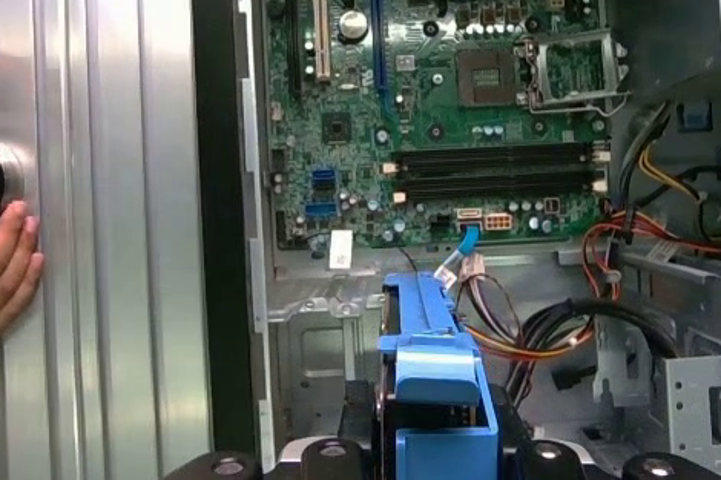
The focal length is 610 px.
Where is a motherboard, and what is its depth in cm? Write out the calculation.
Pixel: (442, 60)
Edge pixels: (267, 84), (618, 69)
Size in the image = √((618 - 267)² + (84 - 69)²) = 351 px
True size ≈ 24.7 cm
Depth = focal length × true size / size in the image = 610 × 24.7 / 351 = 42.9 cm
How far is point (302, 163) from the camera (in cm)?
43.7
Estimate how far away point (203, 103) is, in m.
0.282
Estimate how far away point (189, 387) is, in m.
0.451
